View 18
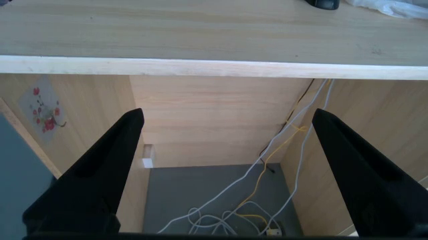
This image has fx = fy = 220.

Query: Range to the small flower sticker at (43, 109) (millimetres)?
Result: ~317 millimeters.
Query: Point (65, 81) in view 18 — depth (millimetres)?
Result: ~371 millimeters.
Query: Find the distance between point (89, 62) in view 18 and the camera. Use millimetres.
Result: ~221 millimeters.
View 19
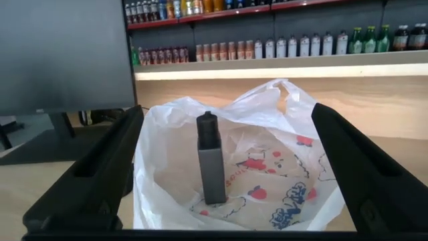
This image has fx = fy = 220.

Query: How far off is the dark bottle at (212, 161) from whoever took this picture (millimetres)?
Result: ~310 millimeters.
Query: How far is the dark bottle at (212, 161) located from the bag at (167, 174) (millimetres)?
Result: ~116 millimeters.
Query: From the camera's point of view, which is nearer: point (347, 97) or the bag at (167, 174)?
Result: The bag at (167, 174).
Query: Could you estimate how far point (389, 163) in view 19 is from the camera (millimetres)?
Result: ~79 millimeters.
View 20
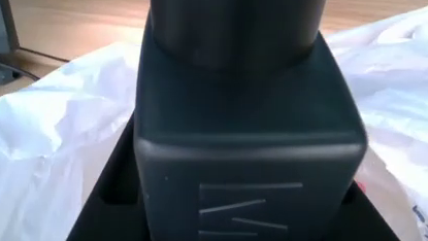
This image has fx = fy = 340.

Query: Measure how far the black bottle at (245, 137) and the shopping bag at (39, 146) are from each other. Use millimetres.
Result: ~126 millimeters.
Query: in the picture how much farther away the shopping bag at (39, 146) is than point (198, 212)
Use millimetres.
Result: ~85 millimeters.
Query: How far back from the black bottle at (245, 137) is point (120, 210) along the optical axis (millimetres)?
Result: ~22 millimeters.
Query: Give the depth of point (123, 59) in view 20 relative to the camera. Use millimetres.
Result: ~159 millimeters.
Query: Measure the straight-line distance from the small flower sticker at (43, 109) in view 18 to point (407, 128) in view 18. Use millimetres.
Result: ~779 millimeters.
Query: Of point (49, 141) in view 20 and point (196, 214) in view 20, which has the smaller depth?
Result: Point (196, 214) in view 20.
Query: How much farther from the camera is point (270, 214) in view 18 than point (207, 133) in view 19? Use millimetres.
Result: 735 millimeters.
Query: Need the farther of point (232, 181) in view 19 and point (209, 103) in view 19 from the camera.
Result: Point (209, 103) in view 19.
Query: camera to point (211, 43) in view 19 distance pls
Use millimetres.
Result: ~1818 millimeters.
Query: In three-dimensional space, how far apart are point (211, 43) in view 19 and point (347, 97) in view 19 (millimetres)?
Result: ~1512 millimeters.
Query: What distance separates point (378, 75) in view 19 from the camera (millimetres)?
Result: ~347 millimeters.
